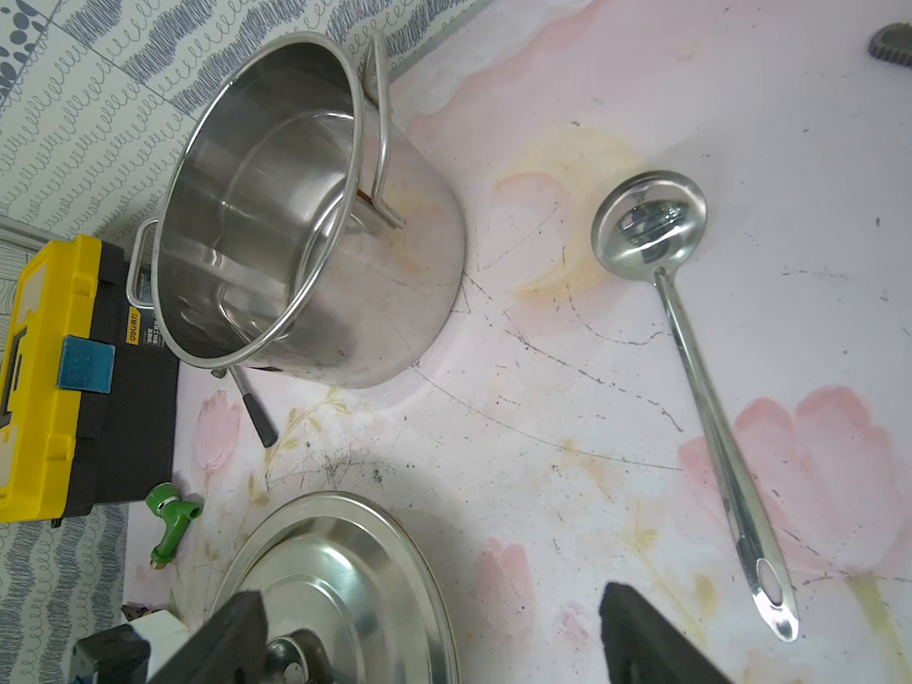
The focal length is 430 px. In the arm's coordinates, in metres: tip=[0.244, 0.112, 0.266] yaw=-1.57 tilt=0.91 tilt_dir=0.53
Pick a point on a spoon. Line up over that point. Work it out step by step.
Spoon: pixel (647, 231)
Going straight down, the gripper lands at: (629, 538)
Gap right in the picture ≈ 0.041 m
Gap up in the picture ≈ 0.192 m
Picture right, in the arm's axes = (cos(yaw), sin(yaw)) = (cos(-1.57), sin(-1.57)) = (0.001, -1.000)
Picture up, in the arm's axes = (-sin(yaw), cos(yaw)) = (1.000, 0.001)
Move = gap right × picture right + gap up × picture up = 0.041 × (0.001, -1.000) + 0.192 × (1.000, 0.001) = (0.192, -0.041) m
Goal = tip + move = (0.244, 0.112) + (0.192, -0.041) = (0.436, 0.071) m
Distance to move = √(0.192² + (-0.041)²) = 0.196 m
Lined up before the move (within 0.02 m)? 0.196 ≥ 0.02, so no
